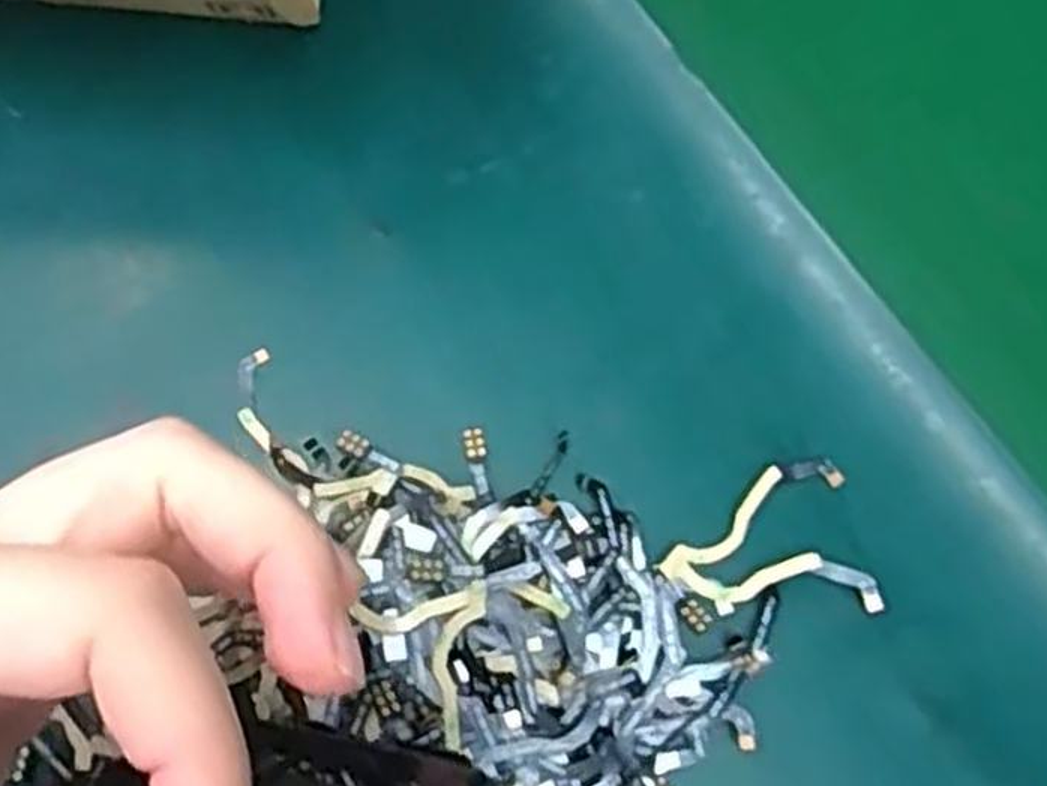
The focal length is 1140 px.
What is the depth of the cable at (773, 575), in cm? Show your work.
Opposite edges: (661, 574), (871, 575)
True span ~ 4.9 cm
Span in the image = sqrt((871 - 661)**2 + (575 - 574)**2) = 210 px
Distance from the camera = focal length * true span / span in the image = 1140 * 4.9 / 210 = 26.6 cm
